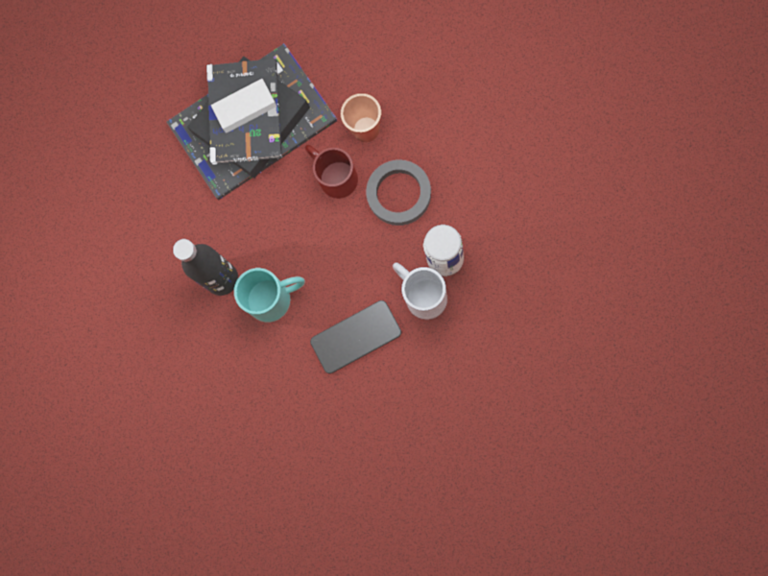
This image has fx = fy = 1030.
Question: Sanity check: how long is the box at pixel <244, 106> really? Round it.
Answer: Roughly 0.1 metres at its longest.

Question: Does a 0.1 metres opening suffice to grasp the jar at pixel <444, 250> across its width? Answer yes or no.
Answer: yes

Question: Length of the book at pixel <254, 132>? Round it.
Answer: close to 0.2 metres

